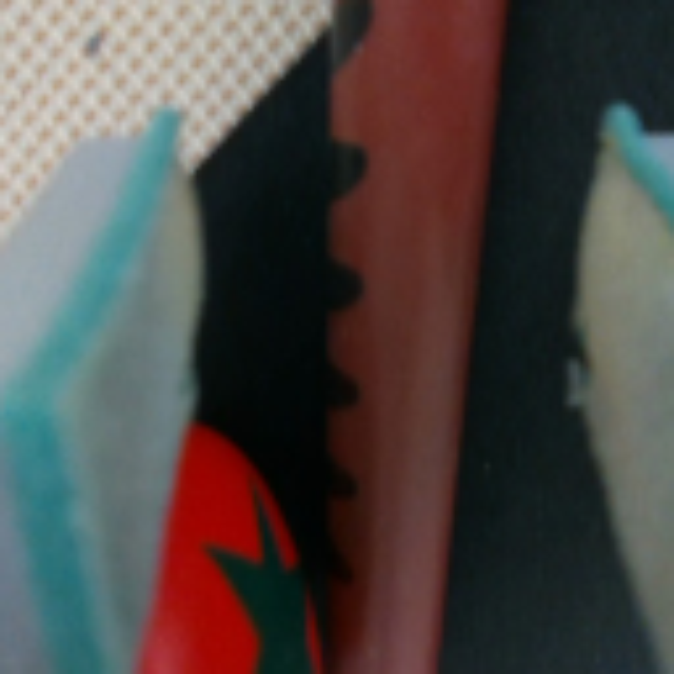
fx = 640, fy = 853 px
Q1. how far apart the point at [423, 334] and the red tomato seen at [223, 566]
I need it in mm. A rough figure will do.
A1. approximately 32 millimetres

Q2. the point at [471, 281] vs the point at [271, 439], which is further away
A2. the point at [271, 439]

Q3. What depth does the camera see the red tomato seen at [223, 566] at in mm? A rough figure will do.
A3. approximately 75 millimetres

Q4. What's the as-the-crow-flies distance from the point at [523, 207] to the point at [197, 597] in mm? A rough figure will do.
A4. approximately 56 millimetres

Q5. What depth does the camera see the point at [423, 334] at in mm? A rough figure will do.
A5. approximately 79 millimetres

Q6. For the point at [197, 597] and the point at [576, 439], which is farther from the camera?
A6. the point at [576, 439]

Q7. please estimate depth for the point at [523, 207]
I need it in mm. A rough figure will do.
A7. approximately 88 millimetres

